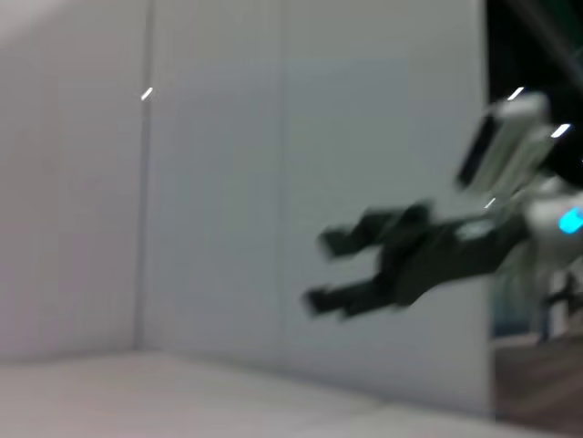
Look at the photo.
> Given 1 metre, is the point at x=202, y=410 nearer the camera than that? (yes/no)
Yes
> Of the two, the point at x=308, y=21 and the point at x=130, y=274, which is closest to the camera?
point at x=308, y=21
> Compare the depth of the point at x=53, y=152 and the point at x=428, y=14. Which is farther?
point at x=53, y=152
